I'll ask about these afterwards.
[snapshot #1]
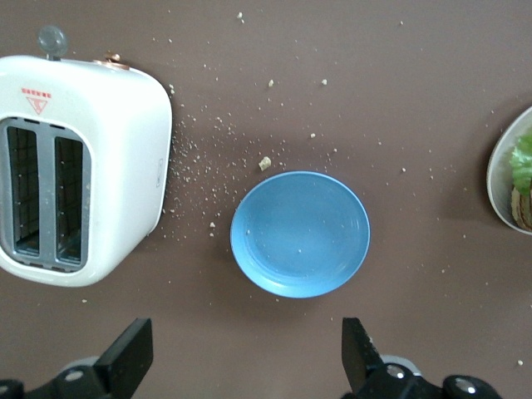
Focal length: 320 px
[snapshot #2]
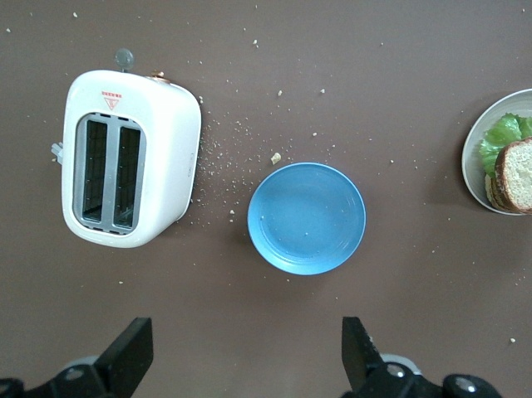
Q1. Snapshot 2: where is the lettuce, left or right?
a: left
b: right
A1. b

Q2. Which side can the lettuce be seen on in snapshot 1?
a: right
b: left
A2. a

